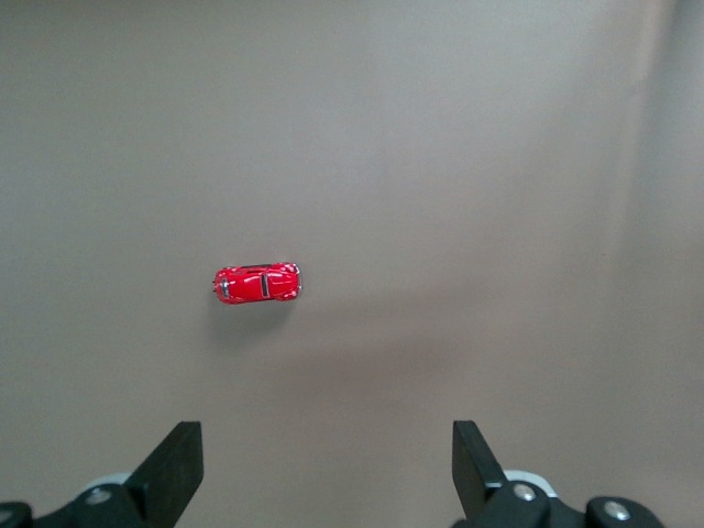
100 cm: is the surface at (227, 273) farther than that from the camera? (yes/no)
No
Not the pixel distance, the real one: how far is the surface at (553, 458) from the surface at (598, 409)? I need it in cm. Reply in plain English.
I'd say 9 cm.
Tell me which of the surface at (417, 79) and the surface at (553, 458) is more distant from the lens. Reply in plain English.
The surface at (553, 458).
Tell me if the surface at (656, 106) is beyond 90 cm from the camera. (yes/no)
No
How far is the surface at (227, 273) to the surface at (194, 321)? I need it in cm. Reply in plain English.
Close to 10 cm.
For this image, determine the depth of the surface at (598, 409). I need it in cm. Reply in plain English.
It's roughly 59 cm from the lens.
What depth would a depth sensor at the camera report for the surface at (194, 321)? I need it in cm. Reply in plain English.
That's 57 cm.
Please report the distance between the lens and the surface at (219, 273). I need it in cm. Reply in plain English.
Somewhere near 52 cm.
